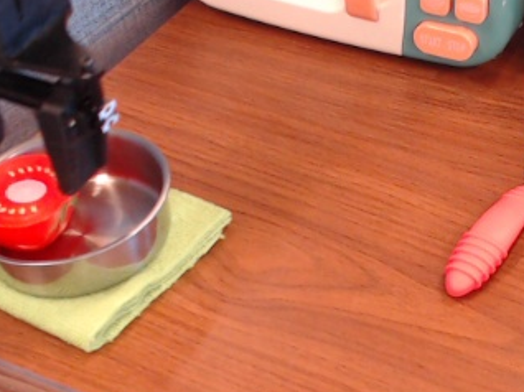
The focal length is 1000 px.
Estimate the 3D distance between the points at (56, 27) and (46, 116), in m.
0.040
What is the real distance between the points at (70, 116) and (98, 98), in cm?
1.3
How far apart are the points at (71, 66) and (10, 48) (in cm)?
2.7
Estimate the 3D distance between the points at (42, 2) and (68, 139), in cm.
5.6
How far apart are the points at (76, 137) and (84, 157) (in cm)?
2.5
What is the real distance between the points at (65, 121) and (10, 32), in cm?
4.0
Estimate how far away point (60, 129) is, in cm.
40.6
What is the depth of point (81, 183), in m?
0.434
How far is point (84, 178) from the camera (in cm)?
44.3
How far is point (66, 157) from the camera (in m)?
0.418
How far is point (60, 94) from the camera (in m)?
0.406
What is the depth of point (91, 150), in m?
0.441
